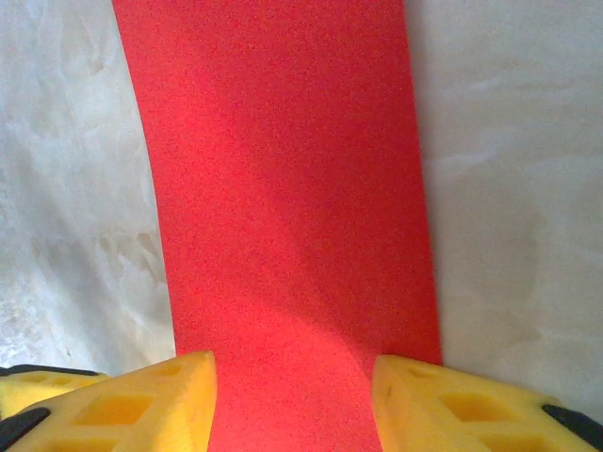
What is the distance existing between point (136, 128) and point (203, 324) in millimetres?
75

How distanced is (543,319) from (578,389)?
0.045ft

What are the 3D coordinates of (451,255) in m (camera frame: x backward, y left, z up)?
(-0.076, -0.031, -0.005)

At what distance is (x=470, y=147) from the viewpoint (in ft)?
0.227

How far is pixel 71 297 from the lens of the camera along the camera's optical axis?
21.1 cm

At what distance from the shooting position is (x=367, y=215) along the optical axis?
84 millimetres

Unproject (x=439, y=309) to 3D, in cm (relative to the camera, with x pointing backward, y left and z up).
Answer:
(-8.0, -3.0, -1.7)

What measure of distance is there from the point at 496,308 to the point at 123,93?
0.137 m

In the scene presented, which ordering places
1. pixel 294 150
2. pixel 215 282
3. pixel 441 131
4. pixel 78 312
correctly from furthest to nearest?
pixel 78 312
pixel 215 282
pixel 294 150
pixel 441 131

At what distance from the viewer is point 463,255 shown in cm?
7.4

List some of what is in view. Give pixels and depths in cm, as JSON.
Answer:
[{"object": "red paper", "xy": [292, 217], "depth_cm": 9.7}]

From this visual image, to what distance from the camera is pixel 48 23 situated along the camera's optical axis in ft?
0.519

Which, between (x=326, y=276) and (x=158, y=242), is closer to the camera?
(x=326, y=276)

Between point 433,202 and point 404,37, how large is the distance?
3.3 cm

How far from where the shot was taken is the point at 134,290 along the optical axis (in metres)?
0.162

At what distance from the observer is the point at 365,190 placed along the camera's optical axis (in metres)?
0.083

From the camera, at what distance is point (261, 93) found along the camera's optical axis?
9.5cm

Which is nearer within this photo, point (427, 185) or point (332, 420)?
point (427, 185)
